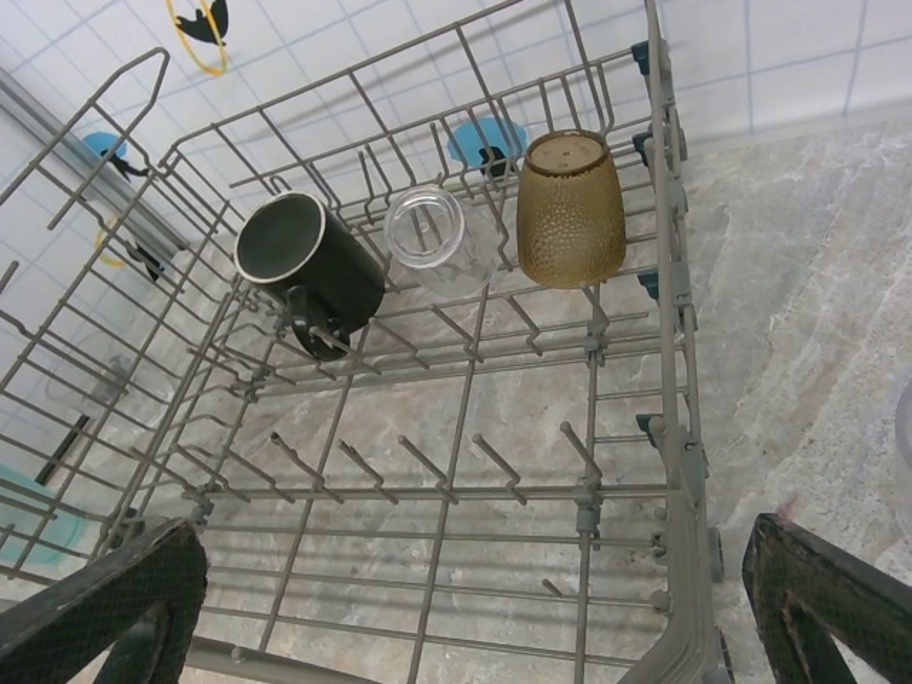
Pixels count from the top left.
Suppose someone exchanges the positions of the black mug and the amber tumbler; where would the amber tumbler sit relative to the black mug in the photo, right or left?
Left
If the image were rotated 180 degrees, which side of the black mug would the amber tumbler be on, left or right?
Left
